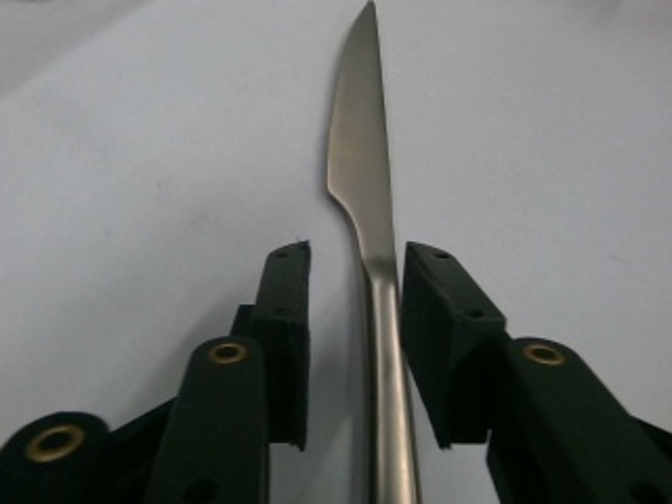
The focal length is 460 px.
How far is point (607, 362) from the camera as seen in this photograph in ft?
0.449

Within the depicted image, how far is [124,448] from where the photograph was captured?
0.199 feet

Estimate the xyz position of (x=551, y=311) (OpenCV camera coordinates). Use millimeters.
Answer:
(66, 18, 142)

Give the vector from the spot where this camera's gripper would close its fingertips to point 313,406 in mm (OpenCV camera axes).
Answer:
(-11, 33, 5)

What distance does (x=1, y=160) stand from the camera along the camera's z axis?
5.42 inches

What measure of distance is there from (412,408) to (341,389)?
2.0cm

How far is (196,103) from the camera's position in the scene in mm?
159

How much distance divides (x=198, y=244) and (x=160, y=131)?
0.151 feet

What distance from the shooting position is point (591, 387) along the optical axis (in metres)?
0.064

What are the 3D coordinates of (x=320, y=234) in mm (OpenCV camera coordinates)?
(-5, -6, 143)

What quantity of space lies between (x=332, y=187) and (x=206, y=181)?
41 mm

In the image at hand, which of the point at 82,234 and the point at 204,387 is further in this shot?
the point at 82,234

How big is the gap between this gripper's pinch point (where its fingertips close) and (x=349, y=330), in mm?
21

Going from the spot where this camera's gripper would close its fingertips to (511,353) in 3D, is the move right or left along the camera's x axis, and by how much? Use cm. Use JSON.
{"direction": "right", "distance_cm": 2.2}

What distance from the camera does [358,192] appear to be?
0.495 feet

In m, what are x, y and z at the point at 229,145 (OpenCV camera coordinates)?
(-0.036, -0.036, 0.153)

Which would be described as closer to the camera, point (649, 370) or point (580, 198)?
point (649, 370)

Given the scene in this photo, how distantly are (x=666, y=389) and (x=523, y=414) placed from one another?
0.341 feet

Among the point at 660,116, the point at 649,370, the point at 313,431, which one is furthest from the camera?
the point at 660,116

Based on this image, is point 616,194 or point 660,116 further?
point 660,116

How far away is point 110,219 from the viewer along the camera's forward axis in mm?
134

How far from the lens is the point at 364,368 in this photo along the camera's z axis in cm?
12.5

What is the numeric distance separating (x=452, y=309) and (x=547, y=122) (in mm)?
136

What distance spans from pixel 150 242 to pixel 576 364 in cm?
11.3

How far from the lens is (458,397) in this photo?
7.7 centimetres

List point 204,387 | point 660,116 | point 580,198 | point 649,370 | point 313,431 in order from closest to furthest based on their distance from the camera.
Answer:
point 204,387 → point 313,431 → point 649,370 → point 580,198 → point 660,116

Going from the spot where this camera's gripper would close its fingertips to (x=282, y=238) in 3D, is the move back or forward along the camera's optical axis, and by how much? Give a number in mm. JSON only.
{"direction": "forward", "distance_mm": 26}
